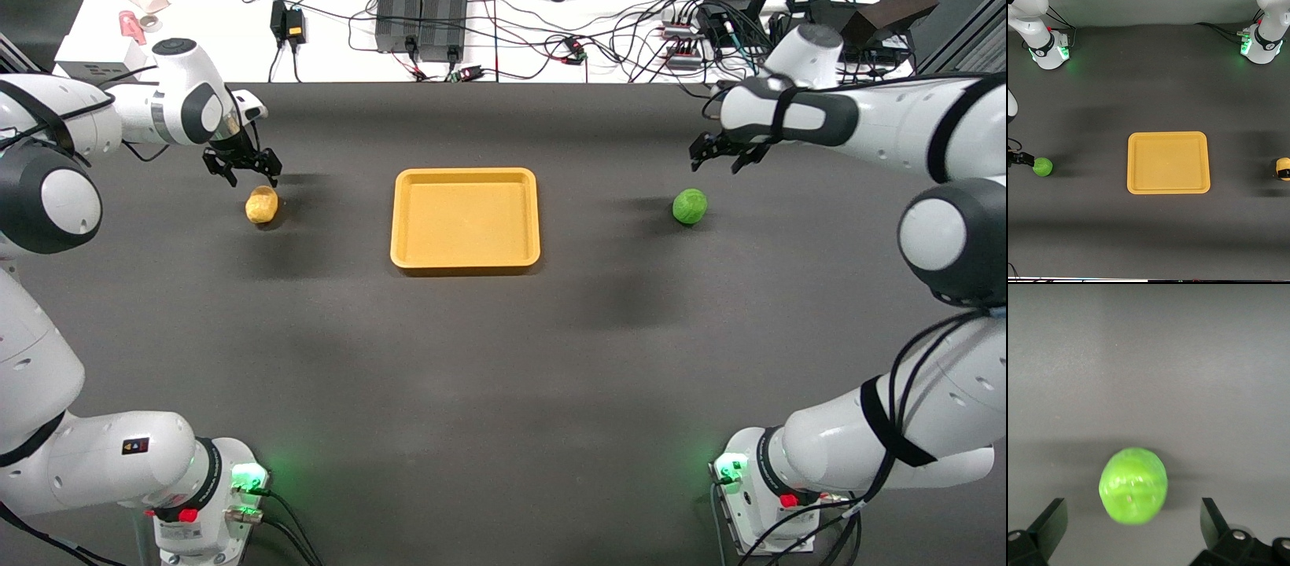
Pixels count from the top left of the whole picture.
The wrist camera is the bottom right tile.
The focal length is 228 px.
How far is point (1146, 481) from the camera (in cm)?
20.1
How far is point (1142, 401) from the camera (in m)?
0.27
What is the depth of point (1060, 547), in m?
0.30
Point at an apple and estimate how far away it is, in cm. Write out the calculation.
Location: (1134, 486)
Edges: (1133, 447), (1133, 524)
Size in pixels = 524 − 447 = 77 px
True size ≈ 7.4 cm
Distance = focal length × true size ÷ size in pixels = 228 × 7.4 ÷ 77 = 21.9 cm
